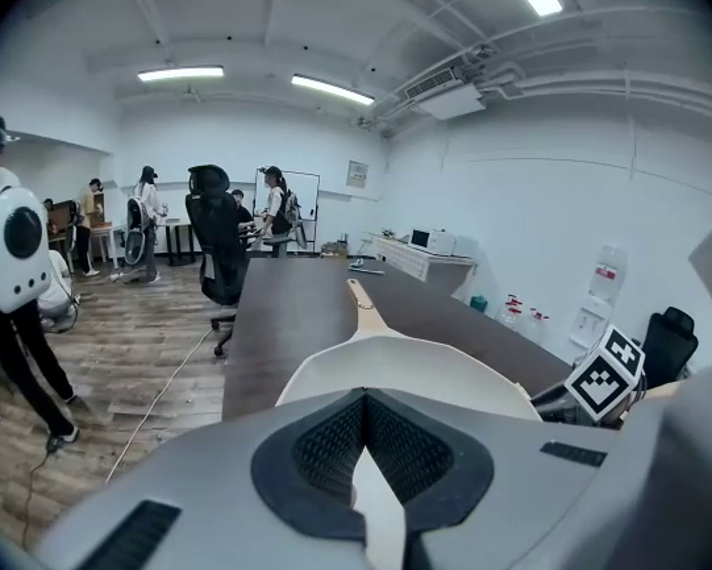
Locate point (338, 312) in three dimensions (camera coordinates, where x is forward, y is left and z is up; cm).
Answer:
(56.5, 4.9, -7.9)

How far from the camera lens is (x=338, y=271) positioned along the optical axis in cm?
95.4

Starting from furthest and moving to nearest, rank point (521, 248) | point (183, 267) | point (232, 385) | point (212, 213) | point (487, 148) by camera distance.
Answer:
1. point (183, 267)
2. point (487, 148)
3. point (521, 248)
4. point (212, 213)
5. point (232, 385)

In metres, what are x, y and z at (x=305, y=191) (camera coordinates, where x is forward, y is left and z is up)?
(4.154, 1.107, 2.073)

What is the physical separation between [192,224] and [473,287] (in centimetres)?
321.4

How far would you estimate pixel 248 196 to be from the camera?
11.972 feet

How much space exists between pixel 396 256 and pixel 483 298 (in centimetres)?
136.3

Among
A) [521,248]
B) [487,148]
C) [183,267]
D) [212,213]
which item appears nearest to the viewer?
[212,213]

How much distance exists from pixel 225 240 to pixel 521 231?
3.026 meters

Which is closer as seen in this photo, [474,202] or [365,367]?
[365,367]

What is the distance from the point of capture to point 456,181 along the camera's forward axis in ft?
9.680

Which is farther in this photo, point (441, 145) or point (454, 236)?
point (441, 145)

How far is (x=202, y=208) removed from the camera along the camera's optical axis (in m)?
0.981

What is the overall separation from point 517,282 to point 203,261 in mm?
3172

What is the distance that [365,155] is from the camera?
4.587 m

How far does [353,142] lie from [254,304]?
5.203 m

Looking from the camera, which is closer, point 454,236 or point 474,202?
point 454,236

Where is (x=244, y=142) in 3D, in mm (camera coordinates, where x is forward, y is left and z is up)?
(3259, 2244, 2868)

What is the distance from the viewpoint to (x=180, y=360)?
1.147 m

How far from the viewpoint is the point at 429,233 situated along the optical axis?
7.175 ft

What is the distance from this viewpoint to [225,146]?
3.114m

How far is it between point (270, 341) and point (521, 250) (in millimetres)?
2811

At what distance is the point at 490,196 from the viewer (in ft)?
7.879
